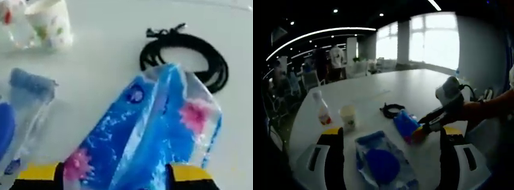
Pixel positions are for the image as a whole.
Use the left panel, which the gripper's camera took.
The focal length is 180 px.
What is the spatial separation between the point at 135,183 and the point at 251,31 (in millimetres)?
300

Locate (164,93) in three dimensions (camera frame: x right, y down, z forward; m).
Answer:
(0.031, -0.001, 0.145)

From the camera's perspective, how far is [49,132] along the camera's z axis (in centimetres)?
17.7

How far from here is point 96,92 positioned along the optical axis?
204mm

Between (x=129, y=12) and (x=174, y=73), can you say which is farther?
(x=129, y=12)

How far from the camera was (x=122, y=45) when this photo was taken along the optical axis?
10.11 inches

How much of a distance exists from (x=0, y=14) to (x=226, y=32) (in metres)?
0.385

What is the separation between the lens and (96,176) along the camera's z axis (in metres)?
0.120

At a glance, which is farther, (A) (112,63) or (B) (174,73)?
(A) (112,63)

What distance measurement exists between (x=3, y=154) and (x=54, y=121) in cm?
7.0

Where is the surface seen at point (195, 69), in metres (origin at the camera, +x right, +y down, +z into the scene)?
(0.083, -0.030, 0.207)

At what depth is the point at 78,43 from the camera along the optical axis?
280mm

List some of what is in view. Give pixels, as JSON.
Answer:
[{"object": "coiled black cable", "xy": [195, 59]}]

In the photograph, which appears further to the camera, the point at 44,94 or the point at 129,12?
the point at 129,12

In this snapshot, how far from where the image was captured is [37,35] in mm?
251

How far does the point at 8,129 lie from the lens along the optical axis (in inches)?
6.53

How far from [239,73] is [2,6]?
0.372m

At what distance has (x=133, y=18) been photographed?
0.308 metres
